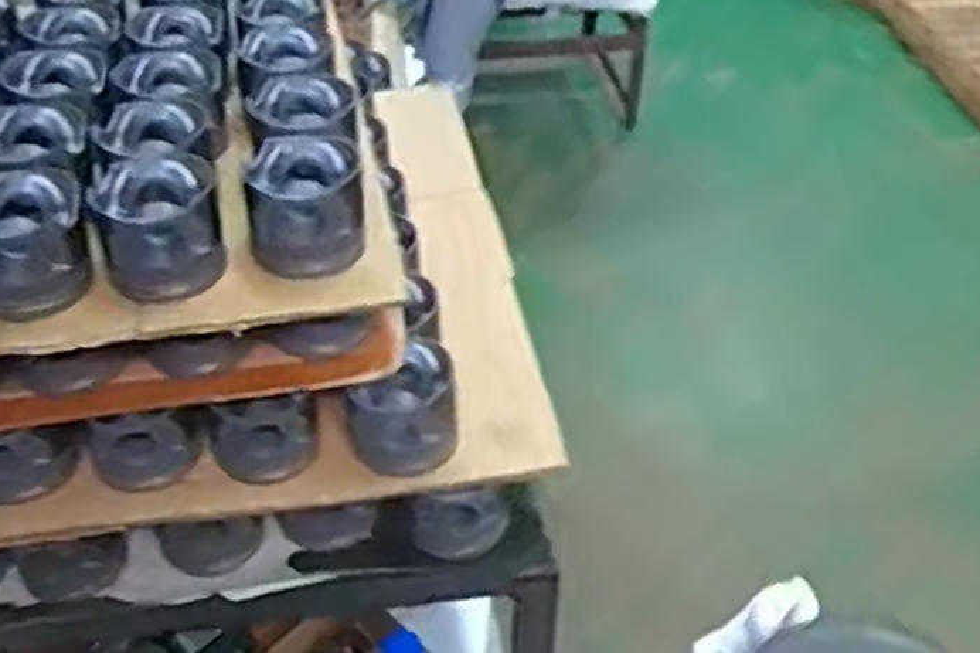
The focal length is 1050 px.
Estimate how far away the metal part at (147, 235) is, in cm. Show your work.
Endpoints: (155, 150), (155, 302)
Physical size ≈ 11.4 cm
Size in pixels = 302 - 150 = 152 px
Depth = focal length × physical size / size in pixels = 1050 × 11.4 / 152 = 78.8 cm
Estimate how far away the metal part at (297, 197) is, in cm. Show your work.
Endpoints: (304, 134), (304, 278)
Physical size ≈ 11.0 cm
Size in pixels = 278 - 134 = 144 px
Depth = focal length × physical size / size in pixels = 1050 × 11.0 / 144 = 80.2 cm
